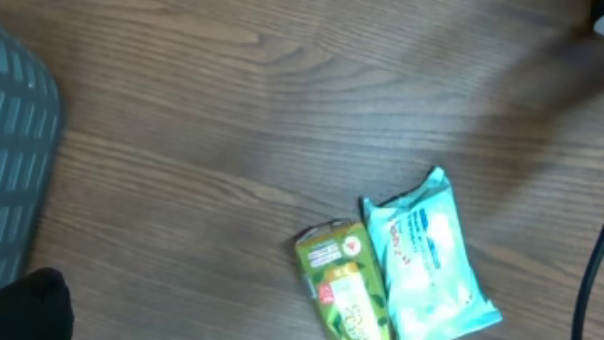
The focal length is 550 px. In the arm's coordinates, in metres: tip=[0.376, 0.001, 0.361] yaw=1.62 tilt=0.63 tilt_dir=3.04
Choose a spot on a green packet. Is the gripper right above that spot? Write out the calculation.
Green packet: at (334, 247)
Spot straight below the gripper: (300, 221)
Gap right in the picture ≈ 0.025 m
Gap up in the picture ≈ -0.018 m
Picture right, in the arm's axes = (cos(yaw), sin(yaw)) = (cos(1.62), sin(1.62)) = (-0.049, 0.999)
Picture up, in the arm's axes = (-sin(yaw), cos(yaw)) = (-0.999, -0.049)
Move = gap right × picture right + gap up × picture up = 0.025 × (-0.049, 0.999) + (-0.018) × (-0.999, -0.049) = (0.017, 0.026) m
New position = tip + move = (0.376, 0.001) + (0.017, 0.026) = (0.393, 0.027) m
Distance to move = √(0.017² + 0.026²) = 0.031 m
Lined up (within 0.02 m)? 0.031 ≥ 0.02, so no
